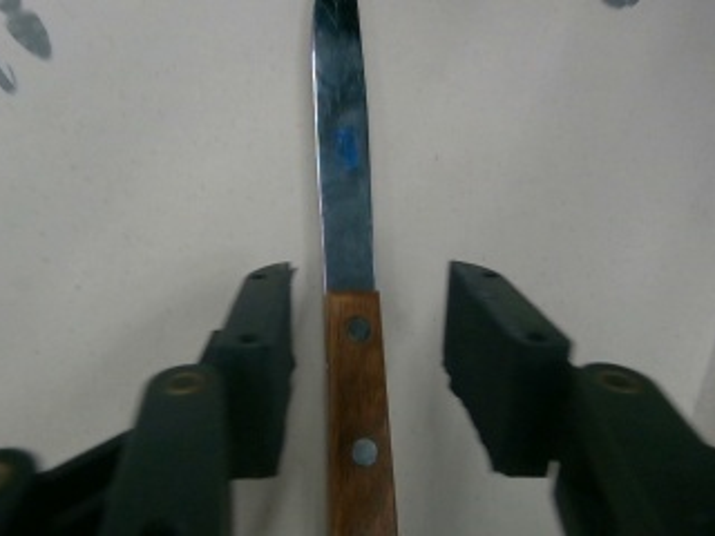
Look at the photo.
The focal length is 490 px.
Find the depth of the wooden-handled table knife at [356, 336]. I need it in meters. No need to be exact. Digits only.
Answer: 0.10
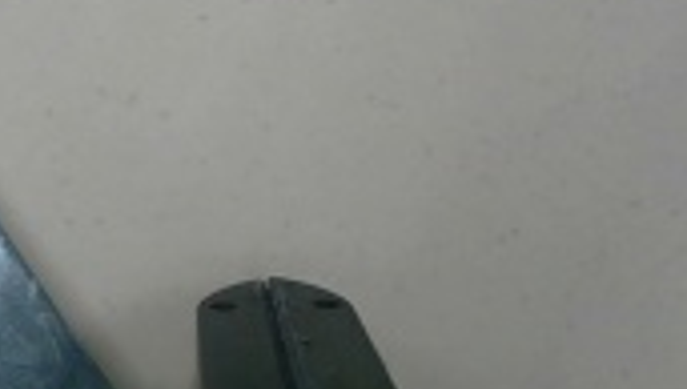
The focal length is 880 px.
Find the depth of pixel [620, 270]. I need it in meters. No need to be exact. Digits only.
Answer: 0.13
